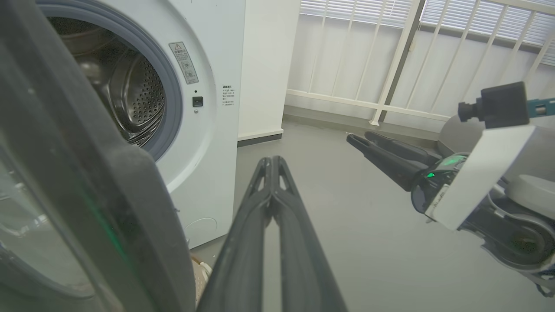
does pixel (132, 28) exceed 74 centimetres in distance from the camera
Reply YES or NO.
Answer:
NO
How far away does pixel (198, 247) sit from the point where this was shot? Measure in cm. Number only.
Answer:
67.9
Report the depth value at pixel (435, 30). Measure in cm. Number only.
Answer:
132.0
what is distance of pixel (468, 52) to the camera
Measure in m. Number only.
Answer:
1.324
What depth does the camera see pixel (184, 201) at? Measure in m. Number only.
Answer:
0.558
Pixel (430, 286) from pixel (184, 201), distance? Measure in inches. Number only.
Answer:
31.8
